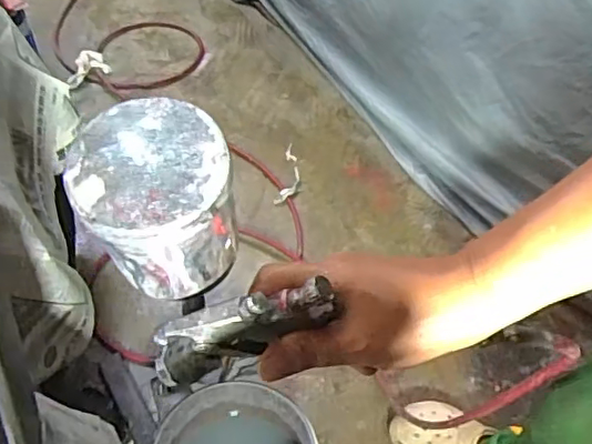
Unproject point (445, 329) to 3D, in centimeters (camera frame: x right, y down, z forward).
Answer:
(8.3, 5.9, 35.0)

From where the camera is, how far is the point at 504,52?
1.14 meters

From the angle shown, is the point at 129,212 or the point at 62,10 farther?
the point at 62,10

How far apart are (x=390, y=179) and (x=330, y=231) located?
0.23 metres

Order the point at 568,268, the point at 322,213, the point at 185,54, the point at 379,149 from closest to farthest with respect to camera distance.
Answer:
the point at 568,268 → the point at 322,213 → the point at 379,149 → the point at 185,54

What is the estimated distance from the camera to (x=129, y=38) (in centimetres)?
191.3

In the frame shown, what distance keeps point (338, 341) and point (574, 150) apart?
0.87m

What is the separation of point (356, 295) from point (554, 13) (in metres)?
0.83

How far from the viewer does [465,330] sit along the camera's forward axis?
351mm

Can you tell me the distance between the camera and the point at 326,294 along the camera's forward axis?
33.8cm

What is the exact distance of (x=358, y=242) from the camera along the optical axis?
1426mm

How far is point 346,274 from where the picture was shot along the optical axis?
14.14 inches

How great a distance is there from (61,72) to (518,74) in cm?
126.5

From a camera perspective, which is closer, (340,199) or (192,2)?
(340,199)

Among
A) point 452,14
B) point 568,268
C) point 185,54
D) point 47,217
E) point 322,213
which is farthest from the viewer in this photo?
point 185,54

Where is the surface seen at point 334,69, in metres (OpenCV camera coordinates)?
(0.106, -0.424, 1.754)

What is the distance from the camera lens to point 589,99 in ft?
3.24

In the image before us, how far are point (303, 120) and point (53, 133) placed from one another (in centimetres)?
75.4

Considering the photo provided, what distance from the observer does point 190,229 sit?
29.9 centimetres

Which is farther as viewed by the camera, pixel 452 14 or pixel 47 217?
pixel 452 14

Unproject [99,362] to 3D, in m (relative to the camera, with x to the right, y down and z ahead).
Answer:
(-0.371, 0.264, 1.190)

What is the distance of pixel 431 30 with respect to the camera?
1325 mm

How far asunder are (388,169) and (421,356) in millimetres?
1235
